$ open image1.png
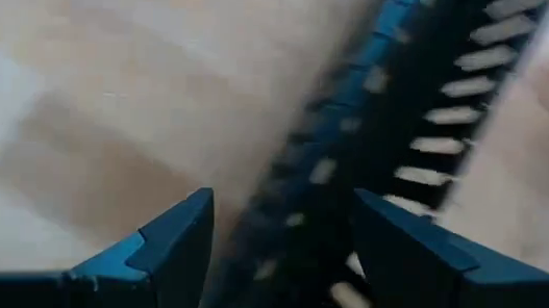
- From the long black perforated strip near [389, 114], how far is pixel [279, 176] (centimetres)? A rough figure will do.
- 5 cm.
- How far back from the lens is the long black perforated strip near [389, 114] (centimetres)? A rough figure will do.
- 14 cm.
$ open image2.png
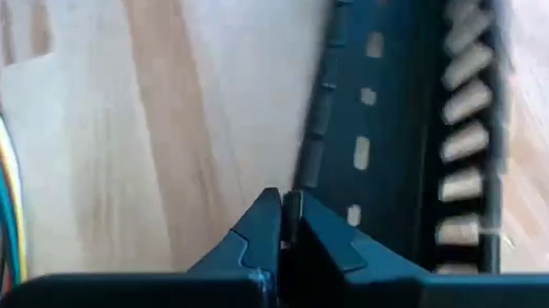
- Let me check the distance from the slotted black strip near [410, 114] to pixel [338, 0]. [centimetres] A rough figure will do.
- 7 cm.
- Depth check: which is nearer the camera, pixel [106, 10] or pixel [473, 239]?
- Pixel [473, 239].
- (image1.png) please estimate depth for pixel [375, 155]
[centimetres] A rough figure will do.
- 14 cm.
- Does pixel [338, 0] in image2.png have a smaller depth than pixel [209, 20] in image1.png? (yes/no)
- No.
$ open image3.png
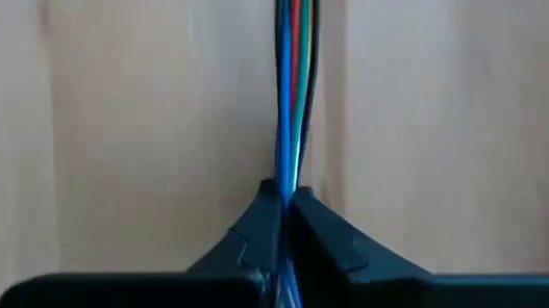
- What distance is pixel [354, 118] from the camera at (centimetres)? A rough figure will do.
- 11 cm.
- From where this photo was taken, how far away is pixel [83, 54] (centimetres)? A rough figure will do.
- 10 cm.
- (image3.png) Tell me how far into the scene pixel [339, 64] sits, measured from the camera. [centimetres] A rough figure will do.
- 11 cm.
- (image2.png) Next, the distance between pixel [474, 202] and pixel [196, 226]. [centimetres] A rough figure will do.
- 12 cm.
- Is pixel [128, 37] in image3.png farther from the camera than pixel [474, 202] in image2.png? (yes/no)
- No.
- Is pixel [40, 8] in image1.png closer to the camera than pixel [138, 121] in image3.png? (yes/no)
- No.
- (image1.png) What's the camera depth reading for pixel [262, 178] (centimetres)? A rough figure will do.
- 15 cm.
